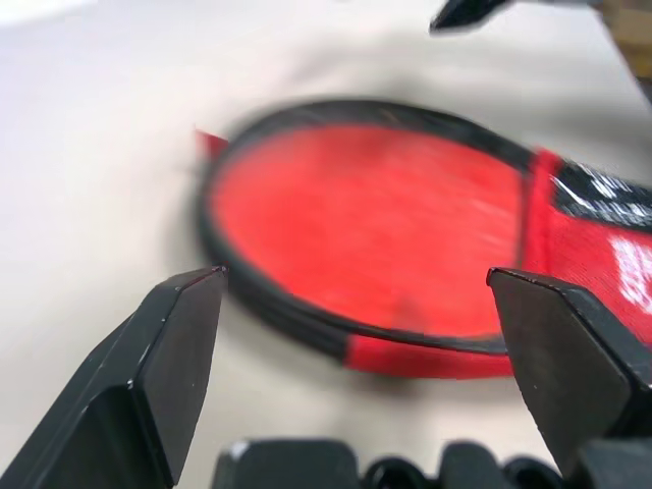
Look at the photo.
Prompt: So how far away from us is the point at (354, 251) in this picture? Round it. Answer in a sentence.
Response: Seen from the camera, the point at (354, 251) lies at a depth of 19 cm.

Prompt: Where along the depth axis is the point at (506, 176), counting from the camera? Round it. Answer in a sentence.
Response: The point at (506, 176) sits 24 cm from the camera.

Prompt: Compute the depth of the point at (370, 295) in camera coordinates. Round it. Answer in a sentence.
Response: Seen from the camera, the point at (370, 295) lies at a depth of 17 cm.

